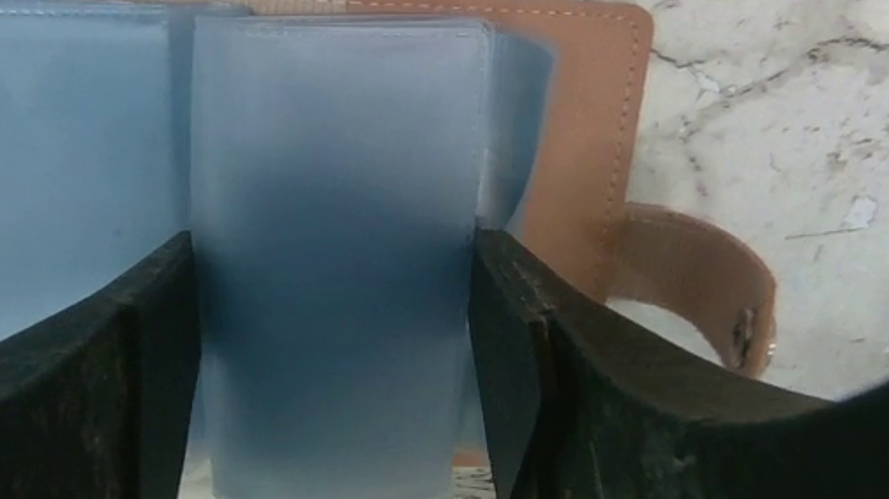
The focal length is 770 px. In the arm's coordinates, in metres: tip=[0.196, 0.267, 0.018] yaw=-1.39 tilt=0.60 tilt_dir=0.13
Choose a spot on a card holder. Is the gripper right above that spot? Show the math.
Card holder: at (366, 119)
Going straight down, the gripper lands at: (339, 245)
Error right in the image ~ 0.004 m
Error up in the image ~ 0.029 m
Image right, in the arm's axes = (cos(yaw), sin(yaw)) = (cos(-1.39), sin(-1.39)) = (0.180, -0.984)
Image up, in the arm's axes = (-sin(yaw), cos(yaw)) = (0.984, 0.180)
Move = error right * image right + error up * image up = 0.004 * (0.180, -0.984) + 0.029 * (0.984, 0.180) = (0.029, 0.001) m
New position = tip + move = (0.196, 0.267) + (0.029, 0.001) = (0.225, 0.268) m
Length of the move = sqrt(0.029**2 + 0.001**2) = 0.029 m
Lined up (within 0.02 m)? 0.029 >= 0.02, so no
